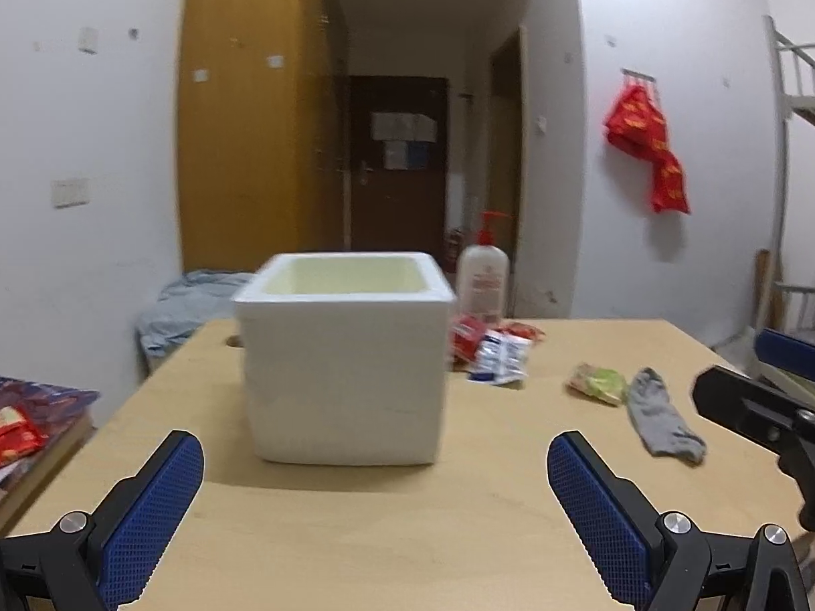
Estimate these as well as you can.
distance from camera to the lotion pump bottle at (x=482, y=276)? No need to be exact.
The depth is 63 cm.
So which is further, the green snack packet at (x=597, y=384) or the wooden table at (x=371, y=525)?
The green snack packet lies farther out.
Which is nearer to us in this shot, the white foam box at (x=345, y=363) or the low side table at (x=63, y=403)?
That's the white foam box.
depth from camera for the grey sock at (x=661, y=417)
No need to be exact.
Maybe 40 cm.
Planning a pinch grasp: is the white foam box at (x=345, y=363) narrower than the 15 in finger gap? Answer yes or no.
yes
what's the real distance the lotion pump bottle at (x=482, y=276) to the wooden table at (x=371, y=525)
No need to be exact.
Best guess: 43 cm.
